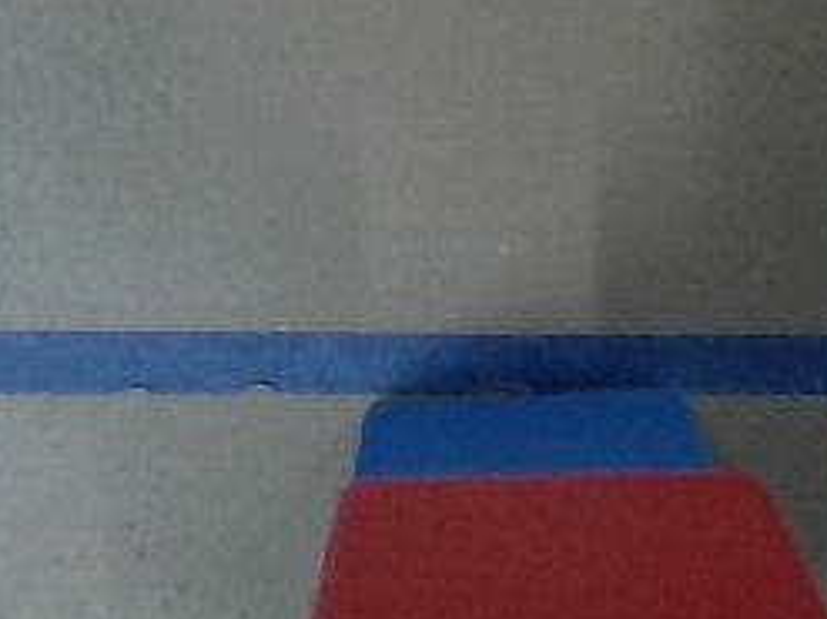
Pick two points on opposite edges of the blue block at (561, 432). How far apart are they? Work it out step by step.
Physical size: about 4.8 cm
Edge pixels: (358, 439), (696, 429)
Size in the image = sqrt((696 - 358)^2 + (439 - 429)^2) = 338 px
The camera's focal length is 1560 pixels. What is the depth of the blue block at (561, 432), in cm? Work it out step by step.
Depth = focal length * physical size / size in the image = 1560 * 4.8 / 338 = 22.2 cm
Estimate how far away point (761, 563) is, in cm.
15.4
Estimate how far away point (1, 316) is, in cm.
23.1
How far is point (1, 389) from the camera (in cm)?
23.4
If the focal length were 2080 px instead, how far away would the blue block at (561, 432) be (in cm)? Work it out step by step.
Depth = focal length * physical size / size in the image = 2080 * 4.8 / 338 = 29.5 cm
